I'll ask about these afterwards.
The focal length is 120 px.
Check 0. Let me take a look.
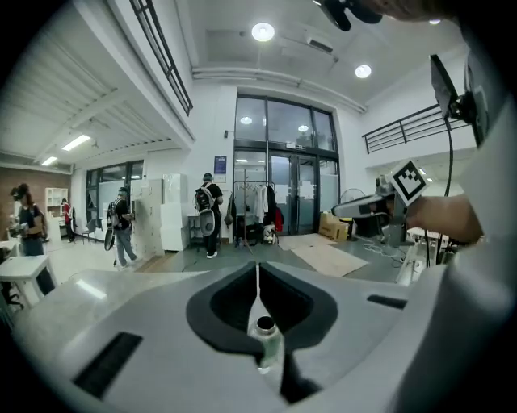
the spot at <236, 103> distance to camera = 2.97 metres.
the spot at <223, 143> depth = 2.80 metres.
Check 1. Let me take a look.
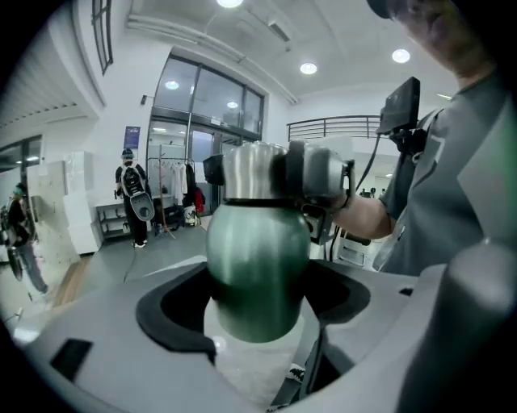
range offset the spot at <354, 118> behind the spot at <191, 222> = 0.46 metres.
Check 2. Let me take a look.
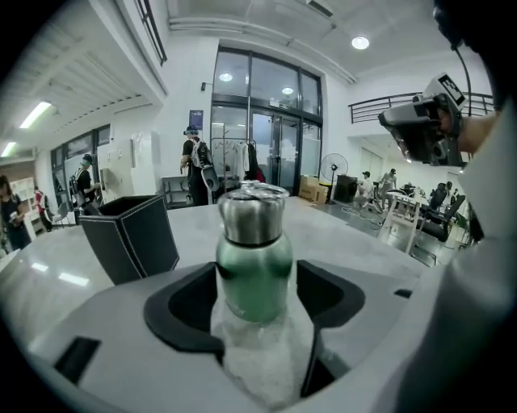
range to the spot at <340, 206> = 3.07 metres.
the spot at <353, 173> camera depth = 4.42 metres.
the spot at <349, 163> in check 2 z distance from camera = 4.15 metres.
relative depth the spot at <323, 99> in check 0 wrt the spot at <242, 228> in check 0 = 0.45 metres.
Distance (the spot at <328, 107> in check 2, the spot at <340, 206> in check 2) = 3.34 metres.
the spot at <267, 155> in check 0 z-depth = 3.27 metres.
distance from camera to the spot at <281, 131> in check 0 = 3.37 metres.
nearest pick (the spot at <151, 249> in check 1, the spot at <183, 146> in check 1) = The spot at <151, 249> in check 1.
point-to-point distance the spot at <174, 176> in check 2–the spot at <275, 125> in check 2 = 2.87 metres.
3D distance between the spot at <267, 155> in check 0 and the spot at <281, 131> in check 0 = 1.01 metres.
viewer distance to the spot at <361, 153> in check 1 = 3.07 metres.
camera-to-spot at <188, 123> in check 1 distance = 2.43 metres.
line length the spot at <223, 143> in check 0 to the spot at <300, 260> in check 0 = 3.13 metres.
